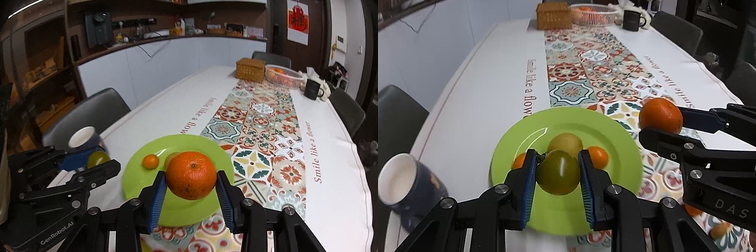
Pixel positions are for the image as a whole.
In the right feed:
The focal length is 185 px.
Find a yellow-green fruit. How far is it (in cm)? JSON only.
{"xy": [565, 142], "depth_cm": 24.0}
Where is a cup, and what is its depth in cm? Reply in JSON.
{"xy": [409, 186], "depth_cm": 14.7}
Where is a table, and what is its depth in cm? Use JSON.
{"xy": [487, 72], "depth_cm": 50.5}
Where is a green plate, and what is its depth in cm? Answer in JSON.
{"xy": [623, 153], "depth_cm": 26.2}
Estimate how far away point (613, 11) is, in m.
0.845
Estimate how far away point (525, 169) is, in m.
0.099
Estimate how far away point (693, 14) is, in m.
1.335
